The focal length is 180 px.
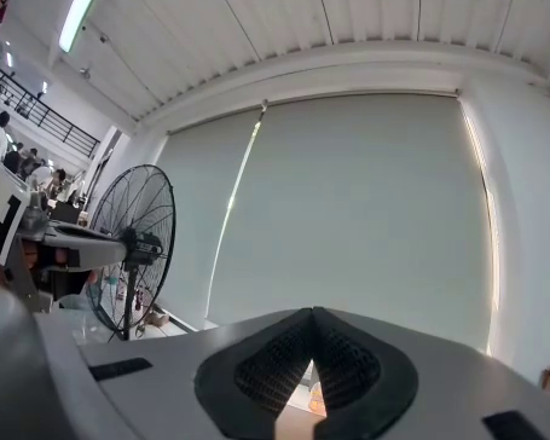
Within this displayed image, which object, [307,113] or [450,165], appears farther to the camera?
[307,113]

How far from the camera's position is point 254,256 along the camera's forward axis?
3.891 ft

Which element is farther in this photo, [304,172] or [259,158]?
[259,158]

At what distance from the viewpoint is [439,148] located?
839 mm

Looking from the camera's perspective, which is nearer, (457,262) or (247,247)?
(457,262)

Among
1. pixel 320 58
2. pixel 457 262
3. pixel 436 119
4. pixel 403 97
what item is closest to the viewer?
pixel 457 262

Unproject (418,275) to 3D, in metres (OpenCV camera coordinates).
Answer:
(0.716, 0.289, 0.731)

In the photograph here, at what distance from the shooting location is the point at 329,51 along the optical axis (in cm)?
115.8

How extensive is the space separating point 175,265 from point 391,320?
164.0 centimetres

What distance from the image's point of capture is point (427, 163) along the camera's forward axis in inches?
33.66

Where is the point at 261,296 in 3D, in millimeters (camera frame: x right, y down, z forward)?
(-90, 464, 1082)

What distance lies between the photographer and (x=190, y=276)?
4.623ft

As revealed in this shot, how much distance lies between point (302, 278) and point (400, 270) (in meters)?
0.536

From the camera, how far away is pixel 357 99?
122.8 centimetres

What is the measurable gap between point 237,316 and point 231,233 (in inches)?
21.95

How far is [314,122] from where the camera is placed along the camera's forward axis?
4.346 feet

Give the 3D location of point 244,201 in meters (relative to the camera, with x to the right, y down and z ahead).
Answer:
(-0.224, -0.137, 1.367)

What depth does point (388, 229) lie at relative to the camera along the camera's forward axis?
0.868 meters

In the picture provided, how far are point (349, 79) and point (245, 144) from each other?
104.4 cm

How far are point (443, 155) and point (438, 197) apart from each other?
0.318m

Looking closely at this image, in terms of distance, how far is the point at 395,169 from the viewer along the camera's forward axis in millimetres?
937

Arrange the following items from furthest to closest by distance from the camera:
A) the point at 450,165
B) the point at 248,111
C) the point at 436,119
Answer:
the point at 248,111 > the point at 436,119 > the point at 450,165

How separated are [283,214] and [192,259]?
839mm
